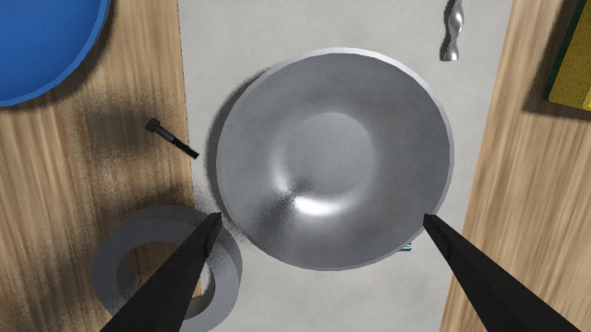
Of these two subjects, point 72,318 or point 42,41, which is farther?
point 72,318

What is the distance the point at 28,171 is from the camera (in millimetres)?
261

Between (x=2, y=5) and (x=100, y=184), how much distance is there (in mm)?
131

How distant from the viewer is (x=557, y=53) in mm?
240

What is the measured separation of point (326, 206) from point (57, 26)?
219 mm

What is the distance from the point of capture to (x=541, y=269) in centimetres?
30.4

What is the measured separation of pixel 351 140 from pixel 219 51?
0.111 m

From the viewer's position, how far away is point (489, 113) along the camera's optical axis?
25.4 centimetres

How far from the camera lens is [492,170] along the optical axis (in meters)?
0.270

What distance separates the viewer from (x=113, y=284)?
26.6cm

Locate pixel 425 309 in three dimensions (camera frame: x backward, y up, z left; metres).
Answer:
(-0.313, -0.130, -0.118)

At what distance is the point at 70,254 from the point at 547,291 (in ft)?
1.370

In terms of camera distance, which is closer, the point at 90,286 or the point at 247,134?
the point at 247,134

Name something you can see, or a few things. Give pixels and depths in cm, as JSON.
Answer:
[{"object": "bolt", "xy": [169, 136], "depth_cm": 24.4}, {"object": "bowl", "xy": [334, 159], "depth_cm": 25.6}]

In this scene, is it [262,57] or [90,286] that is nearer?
[262,57]

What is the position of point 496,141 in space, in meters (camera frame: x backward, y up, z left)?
(-0.262, 0.019, -0.152)

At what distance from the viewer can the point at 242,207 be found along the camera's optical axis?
0.783ft

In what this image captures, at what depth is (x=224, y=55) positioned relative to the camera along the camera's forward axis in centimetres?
23.3
